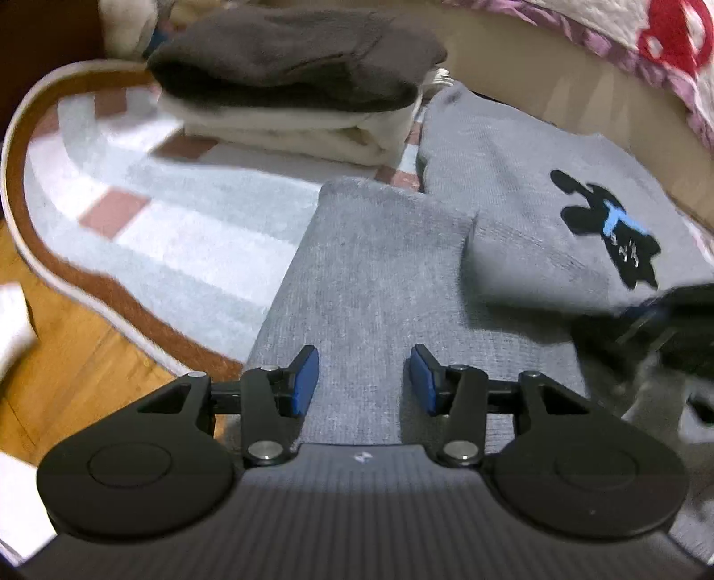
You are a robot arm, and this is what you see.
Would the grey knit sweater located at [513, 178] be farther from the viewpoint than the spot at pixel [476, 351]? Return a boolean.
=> true
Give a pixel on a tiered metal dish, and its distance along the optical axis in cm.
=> I don't see the tiered metal dish anywhere in the frame.
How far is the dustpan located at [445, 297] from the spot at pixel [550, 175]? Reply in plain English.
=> The camera can't see the dustpan from here.
